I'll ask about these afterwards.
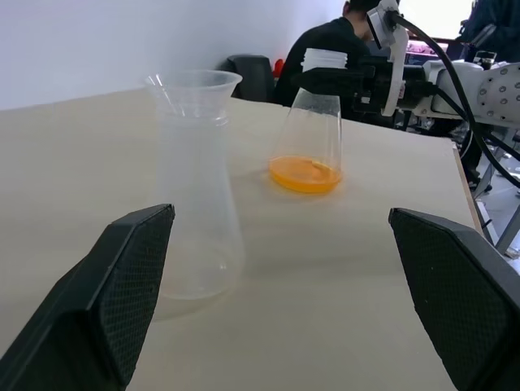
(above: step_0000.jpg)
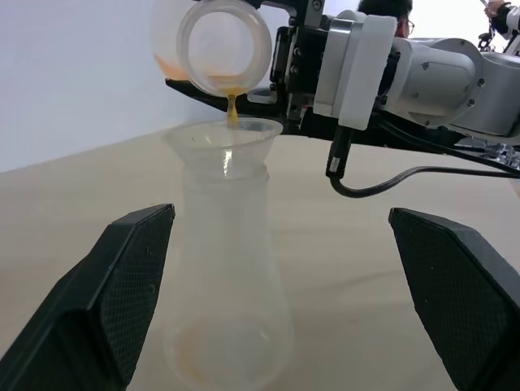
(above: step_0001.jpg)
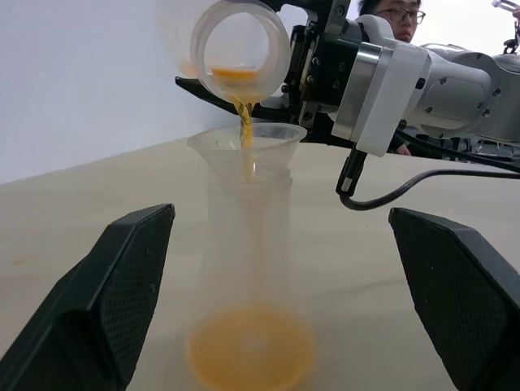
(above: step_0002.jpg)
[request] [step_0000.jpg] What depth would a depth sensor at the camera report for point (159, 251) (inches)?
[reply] 3.5
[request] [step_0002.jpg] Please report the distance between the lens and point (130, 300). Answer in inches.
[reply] 2.7
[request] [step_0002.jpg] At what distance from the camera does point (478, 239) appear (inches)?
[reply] 2.9
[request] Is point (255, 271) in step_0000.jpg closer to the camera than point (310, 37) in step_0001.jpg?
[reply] Nope
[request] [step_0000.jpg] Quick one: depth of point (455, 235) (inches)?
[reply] 2.8
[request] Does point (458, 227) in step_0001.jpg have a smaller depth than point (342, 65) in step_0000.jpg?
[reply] Yep
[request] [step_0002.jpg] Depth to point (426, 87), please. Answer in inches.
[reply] 7.3
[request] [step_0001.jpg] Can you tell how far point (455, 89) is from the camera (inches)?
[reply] 7.9
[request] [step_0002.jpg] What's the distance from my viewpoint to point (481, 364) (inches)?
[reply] 2.4
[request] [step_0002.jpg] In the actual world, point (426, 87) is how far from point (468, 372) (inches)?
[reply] 6.5
